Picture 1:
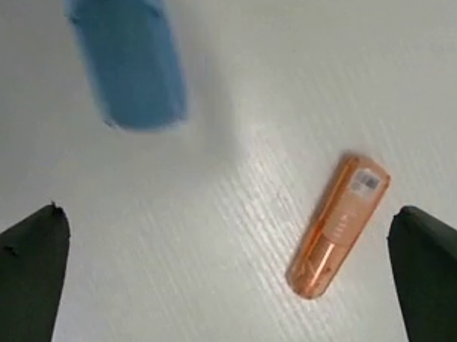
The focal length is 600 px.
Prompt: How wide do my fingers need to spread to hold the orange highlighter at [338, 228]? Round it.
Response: The orange highlighter at [338, 228]: about 1 inch.

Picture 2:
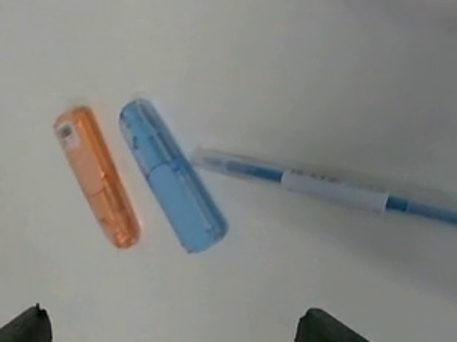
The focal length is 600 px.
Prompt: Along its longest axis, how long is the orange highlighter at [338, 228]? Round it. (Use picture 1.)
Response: Around 3 inches long.

